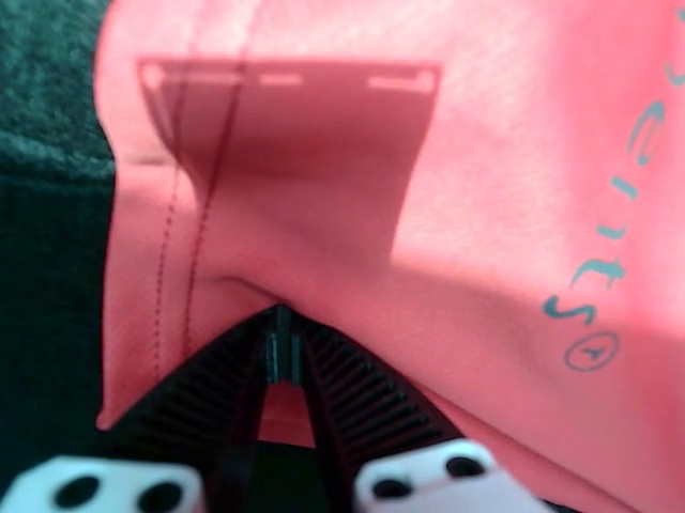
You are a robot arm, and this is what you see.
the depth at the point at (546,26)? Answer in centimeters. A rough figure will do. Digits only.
10
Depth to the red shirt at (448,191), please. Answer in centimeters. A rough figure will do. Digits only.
12
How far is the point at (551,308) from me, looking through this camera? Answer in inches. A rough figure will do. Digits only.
5
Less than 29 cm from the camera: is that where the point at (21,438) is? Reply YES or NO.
YES
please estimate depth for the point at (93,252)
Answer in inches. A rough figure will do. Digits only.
5
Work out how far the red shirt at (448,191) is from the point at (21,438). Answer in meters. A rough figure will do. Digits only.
0.14
